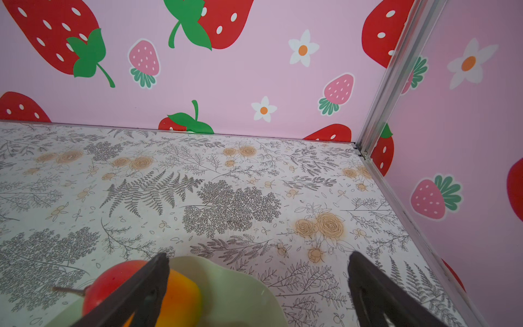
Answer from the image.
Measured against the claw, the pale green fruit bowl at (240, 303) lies left.
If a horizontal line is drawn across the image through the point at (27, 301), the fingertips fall above it.
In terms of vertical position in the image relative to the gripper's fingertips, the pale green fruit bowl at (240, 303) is further down.
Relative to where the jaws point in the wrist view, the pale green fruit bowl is 3.6 in down.
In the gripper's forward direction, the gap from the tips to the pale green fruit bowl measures 1.1 in.
